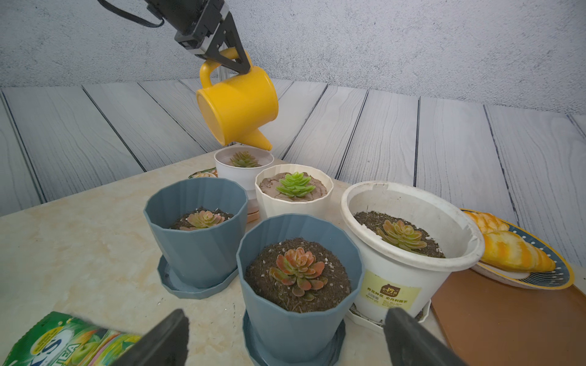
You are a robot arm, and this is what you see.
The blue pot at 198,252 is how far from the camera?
260 millimetres
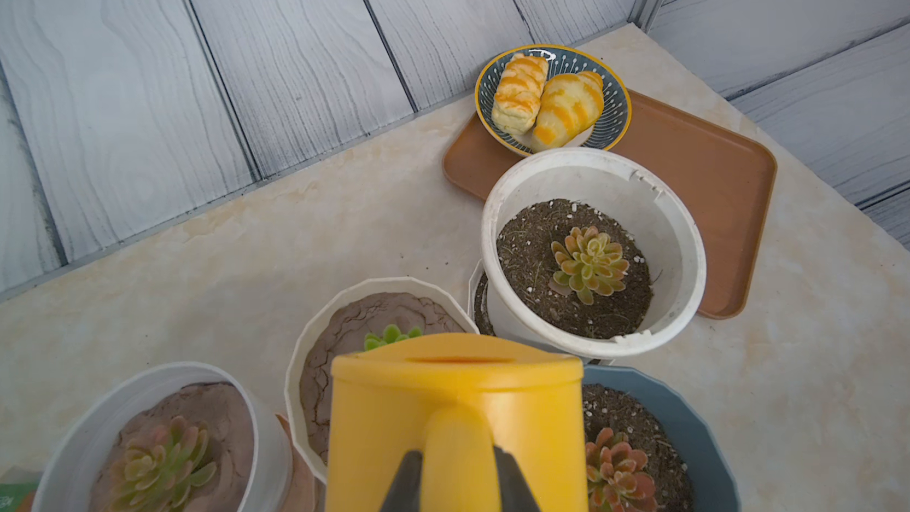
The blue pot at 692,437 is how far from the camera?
246 millimetres
